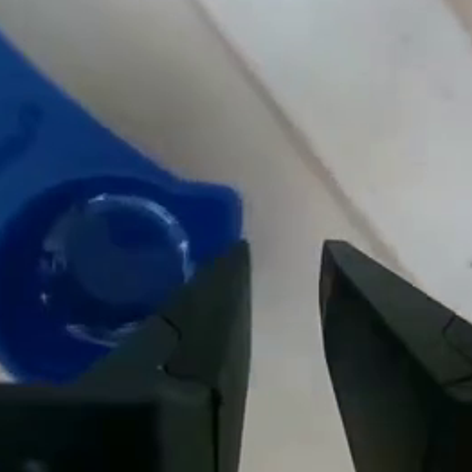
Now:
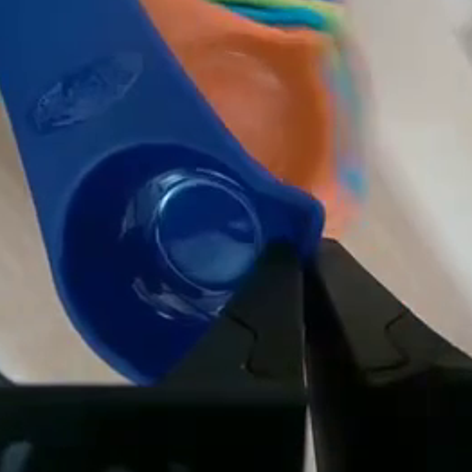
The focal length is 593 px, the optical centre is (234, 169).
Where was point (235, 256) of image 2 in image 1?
moved
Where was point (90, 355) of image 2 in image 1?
out of view
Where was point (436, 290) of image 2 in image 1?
out of view
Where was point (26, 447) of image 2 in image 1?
on the gripper
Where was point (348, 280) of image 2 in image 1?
on the gripper
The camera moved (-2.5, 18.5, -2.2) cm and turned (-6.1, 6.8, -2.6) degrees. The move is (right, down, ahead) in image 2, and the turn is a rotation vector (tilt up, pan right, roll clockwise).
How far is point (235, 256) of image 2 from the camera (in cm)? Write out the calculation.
In image 1: it moved, so can't triangulate
Estimated depth ≈ 11.7 cm
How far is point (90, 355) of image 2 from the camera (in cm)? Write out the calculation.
In image 1: out of view, so can't triangulate
Estimated depth ≈ 24.3 cm
